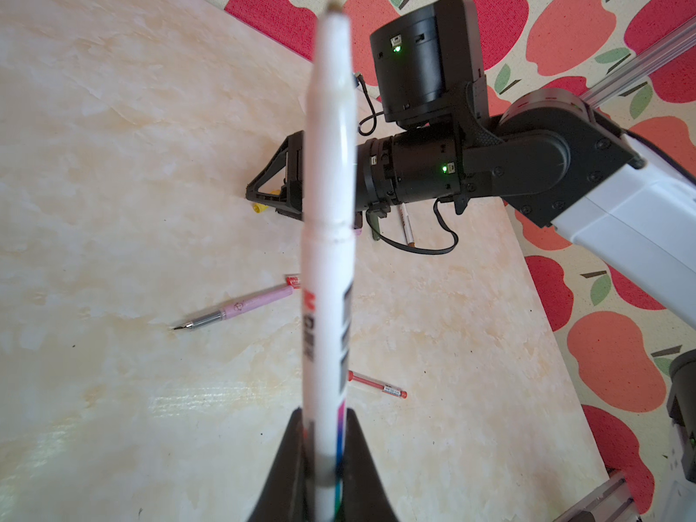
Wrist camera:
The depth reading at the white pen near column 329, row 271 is 0.053 metres.
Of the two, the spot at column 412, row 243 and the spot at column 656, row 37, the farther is the spot at column 656, row 37.
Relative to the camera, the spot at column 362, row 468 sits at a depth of 0.069 metres.
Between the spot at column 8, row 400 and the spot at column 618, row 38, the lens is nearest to the spot at column 8, row 400.
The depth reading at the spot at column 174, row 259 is 0.260 metres.
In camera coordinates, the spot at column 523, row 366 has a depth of 0.576 metres.
